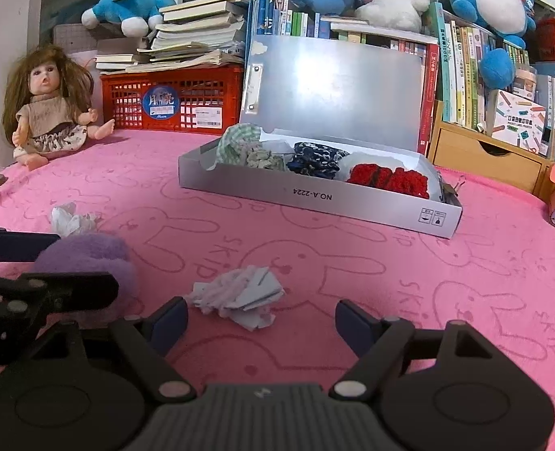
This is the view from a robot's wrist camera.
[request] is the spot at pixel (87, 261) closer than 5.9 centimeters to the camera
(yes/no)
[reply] No
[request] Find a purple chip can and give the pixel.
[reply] No purple chip can in view, so I can't say.
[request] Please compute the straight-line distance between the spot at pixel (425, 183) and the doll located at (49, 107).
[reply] Approximately 61.0 centimeters
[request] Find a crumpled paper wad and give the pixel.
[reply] (238, 294)
